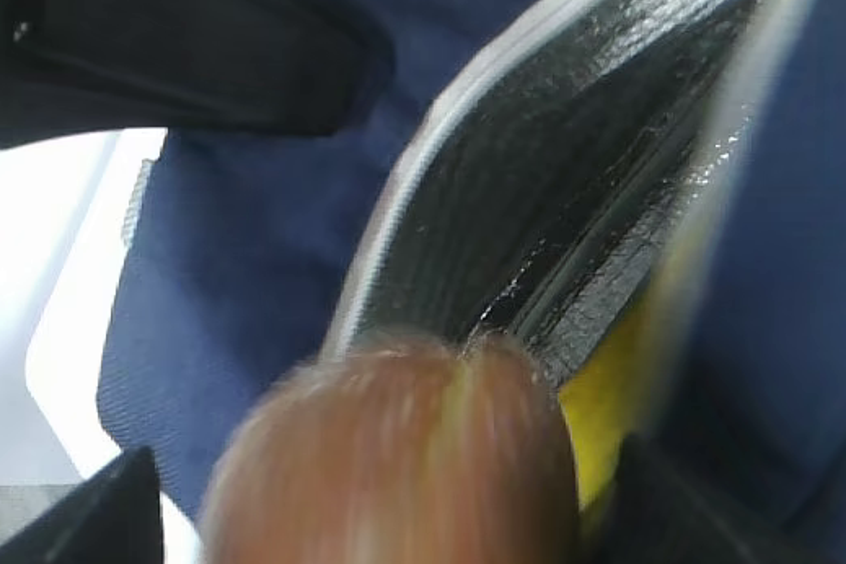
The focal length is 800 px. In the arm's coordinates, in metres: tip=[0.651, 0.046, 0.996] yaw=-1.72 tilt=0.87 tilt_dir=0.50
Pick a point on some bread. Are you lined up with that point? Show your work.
Bread: at (390, 540)
Spot straight below the gripper: (385, 499)
Gap right in the image ≈ 0.012 m
Gap up in the image ≈ -0.005 m
Image right, in the arm's axes = (cos(yaw), sin(yaw)) = (cos(-1.72), sin(-1.72)) = (-0.149, -0.989)
Image up, in the arm's axes = (-sin(yaw), cos(yaw)) = (0.989, -0.149)
Move = gap right × image right + gap up × image up = 0.012 × (-0.149, -0.989) + (-0.005) × (0.989, -0.149) = (-0.007, -0.011) m
Target = tip + move = (0.651, 0.046) + (-0.007, -0.011) = (0.644, 0.035) m
Distance to move = √((-0.007)² + (-0.011)²) = 0.013 m
Lined up (within 0.02 m)? 0.013 < 0.02, so yes
